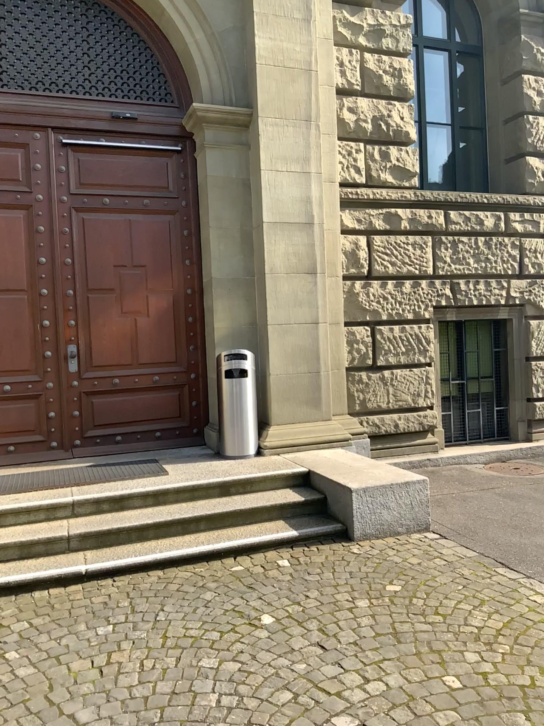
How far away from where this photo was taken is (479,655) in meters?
2.85

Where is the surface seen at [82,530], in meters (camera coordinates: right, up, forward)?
(-1.38, -1.28, 4.42)

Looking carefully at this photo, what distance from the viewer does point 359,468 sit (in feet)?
16.3

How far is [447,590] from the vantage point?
11.7 ft

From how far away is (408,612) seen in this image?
3311 millimetres

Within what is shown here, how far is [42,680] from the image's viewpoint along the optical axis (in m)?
2.81

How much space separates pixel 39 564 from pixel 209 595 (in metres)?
1.22

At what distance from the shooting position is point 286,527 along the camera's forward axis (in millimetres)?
4594

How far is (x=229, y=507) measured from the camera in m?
4.80

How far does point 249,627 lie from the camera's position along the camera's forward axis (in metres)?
3.23

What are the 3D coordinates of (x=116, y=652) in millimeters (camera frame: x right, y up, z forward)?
(-776, -1490, 3039)

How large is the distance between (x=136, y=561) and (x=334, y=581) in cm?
134

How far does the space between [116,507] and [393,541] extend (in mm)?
2144

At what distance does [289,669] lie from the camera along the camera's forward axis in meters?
2.82

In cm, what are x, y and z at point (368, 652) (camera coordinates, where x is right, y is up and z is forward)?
(47, -144, 293)
